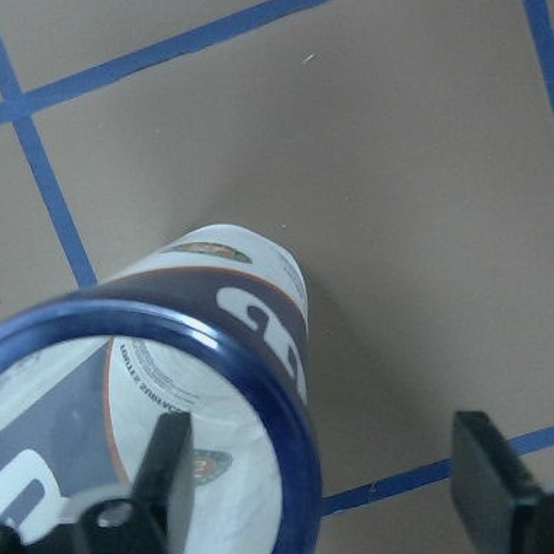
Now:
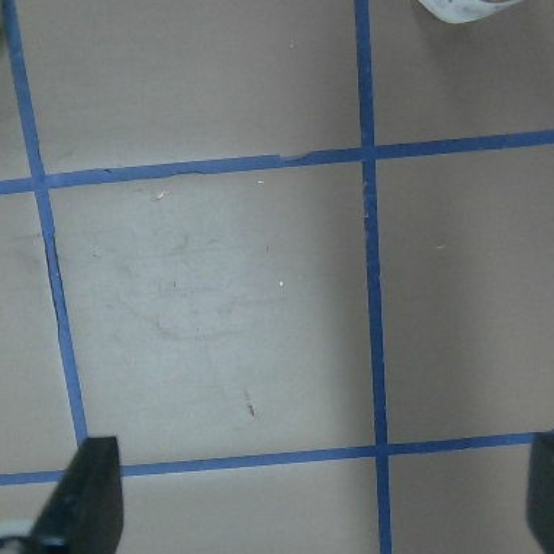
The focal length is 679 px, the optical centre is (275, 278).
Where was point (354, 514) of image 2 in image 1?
out of view
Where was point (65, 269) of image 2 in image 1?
out of view
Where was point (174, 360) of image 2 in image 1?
out of view
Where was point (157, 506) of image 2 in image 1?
out of view
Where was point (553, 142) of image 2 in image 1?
[438, 479]
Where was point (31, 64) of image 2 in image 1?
out of view
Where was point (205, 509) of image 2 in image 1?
out of view
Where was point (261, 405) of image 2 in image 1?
out of view
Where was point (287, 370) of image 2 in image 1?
out of view
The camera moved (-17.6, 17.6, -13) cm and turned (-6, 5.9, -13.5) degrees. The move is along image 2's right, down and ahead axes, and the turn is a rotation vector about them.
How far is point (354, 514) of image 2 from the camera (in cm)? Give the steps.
Same point in image 1: out of view, so can't triangulate
Estimated depth ≈ 56.4 cm
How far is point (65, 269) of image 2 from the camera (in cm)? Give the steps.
Same point in image 1: out of view, so can't triangulate
Estimated depth ≈ 50.8 cm
